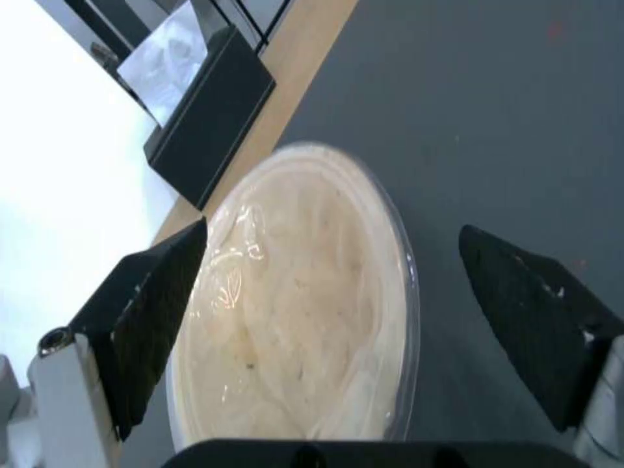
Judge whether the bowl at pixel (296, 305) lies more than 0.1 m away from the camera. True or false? True
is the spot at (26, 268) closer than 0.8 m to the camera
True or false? True
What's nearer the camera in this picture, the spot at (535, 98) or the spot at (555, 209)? The spot at (555, 209)
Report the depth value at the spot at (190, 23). 0.461 m
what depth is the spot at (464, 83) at 0.247 m
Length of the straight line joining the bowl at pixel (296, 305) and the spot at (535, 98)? 0.191 m
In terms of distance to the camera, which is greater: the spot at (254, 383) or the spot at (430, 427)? The spot at (254, 383)
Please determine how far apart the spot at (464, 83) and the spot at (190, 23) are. 0.394 m
